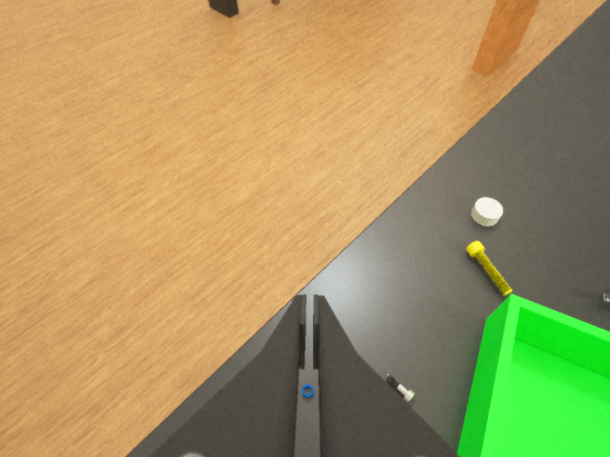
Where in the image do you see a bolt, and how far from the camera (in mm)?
(402, 389), 320 mm

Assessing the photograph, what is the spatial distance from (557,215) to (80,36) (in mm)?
2836

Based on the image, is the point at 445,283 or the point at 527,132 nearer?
the point at 445,283

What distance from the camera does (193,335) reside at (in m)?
1.273

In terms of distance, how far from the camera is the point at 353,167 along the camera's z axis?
165.4 cm

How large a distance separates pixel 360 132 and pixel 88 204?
4.069ft

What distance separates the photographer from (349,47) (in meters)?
2.178

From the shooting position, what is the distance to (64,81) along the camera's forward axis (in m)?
2.079

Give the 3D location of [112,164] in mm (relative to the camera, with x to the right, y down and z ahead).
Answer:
(-872, -292, 1712)

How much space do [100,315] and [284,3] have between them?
2.254m

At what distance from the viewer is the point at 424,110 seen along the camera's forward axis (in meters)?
1.843

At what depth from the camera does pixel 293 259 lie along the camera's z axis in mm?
1413

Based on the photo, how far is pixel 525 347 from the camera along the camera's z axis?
1.115ft

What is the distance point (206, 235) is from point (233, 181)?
0.285 metres

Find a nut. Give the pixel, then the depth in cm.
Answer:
[311,393], 32.5 cm

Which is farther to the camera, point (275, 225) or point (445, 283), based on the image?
point (275, 225)

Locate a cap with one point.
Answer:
(487, 211)

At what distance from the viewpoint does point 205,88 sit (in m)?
2.001

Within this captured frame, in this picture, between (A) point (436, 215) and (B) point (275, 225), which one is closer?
(A) point (436, 215)

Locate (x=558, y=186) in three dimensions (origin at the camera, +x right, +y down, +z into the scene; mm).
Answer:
(303, -51, 441)
